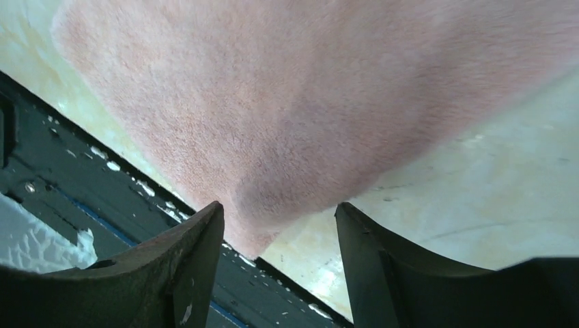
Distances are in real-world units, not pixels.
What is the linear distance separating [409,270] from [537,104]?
0.111 m

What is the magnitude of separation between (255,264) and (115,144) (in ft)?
0.446

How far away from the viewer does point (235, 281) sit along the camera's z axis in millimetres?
226

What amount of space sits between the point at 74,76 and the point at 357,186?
0.208m

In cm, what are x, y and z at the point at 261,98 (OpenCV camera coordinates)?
(-1.6, -3.8, 16.5)

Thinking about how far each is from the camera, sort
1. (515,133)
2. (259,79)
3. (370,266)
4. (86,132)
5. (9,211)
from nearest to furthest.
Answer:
1. (370,266)
2. (515,133)
3. (259,79)
4. (86,132)
5. (9,211)

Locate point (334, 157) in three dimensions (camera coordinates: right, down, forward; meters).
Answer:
(0.025, -0.005, 0.164)

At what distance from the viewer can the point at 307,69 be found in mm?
151

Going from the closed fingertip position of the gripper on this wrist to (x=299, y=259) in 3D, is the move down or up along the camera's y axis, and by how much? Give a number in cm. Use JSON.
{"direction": "down", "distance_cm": 4.3}

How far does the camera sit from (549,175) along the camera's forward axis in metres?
0.133

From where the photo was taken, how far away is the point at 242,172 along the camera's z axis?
0.619 ft

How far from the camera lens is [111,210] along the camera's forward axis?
9.56 inches

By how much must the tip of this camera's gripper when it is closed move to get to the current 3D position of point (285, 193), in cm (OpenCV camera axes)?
(0.1, -0.4, 3.4)

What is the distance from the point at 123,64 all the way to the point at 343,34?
0.141m

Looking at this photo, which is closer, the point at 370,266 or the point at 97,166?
the point at 370,266

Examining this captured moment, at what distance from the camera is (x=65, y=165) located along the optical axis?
24.2cm

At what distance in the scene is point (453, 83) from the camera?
132 mm

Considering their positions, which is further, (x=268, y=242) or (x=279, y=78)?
(x=268, y=242)

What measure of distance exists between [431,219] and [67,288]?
160 millimetres

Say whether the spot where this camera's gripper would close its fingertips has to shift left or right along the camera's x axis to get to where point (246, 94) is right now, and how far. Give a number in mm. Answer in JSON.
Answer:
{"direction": "left", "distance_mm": 20}

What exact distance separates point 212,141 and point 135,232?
0.120 m

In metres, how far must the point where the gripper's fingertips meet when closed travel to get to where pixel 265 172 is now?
0.039

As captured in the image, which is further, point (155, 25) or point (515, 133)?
point (155, 25)

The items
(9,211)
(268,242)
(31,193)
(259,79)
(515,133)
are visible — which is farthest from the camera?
(9,211)

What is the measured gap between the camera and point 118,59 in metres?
0.188

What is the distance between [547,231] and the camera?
142 millimetres

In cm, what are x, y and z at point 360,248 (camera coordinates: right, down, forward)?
(2.5, 2.9, 10.3)
